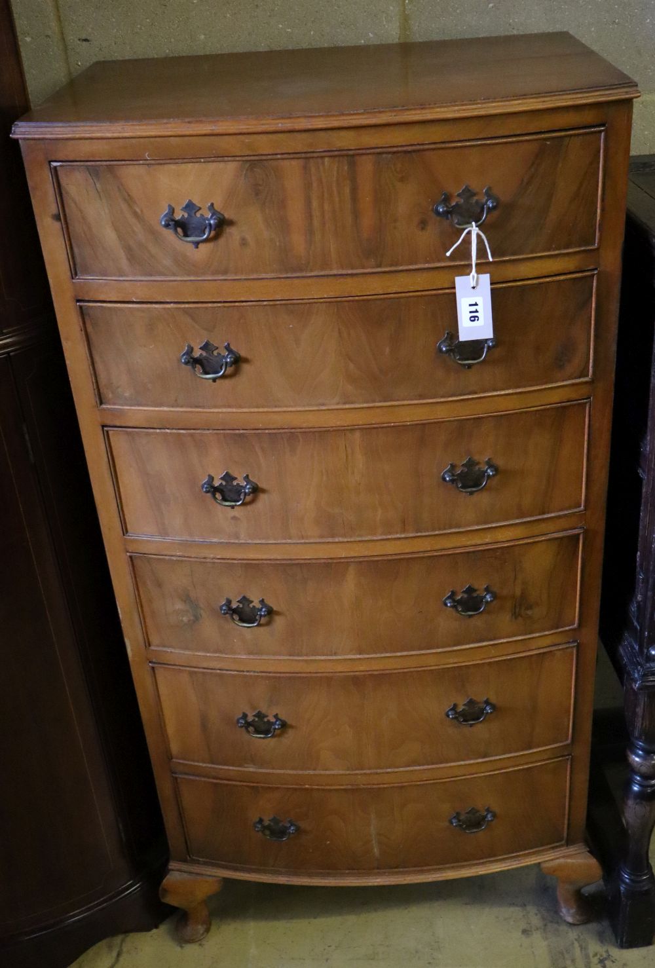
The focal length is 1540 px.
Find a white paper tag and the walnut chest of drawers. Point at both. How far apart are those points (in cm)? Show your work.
White paper tag: at (474, 308), depth ≈ 172.4 cm
Walnut chest of drawers: at (346, 441), depth ≈ 181.4 cm
Difference across the image ≈ 20.4 cm
Depth difference = 181.4 - 172.4 = 9.0 cm
Straight-line distance = √(difference across the image² + depth difference²) = √(20.4² + 9.0²) = 22.3 cm
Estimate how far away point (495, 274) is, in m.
1.729
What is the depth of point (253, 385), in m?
1.788
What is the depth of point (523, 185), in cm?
168.9
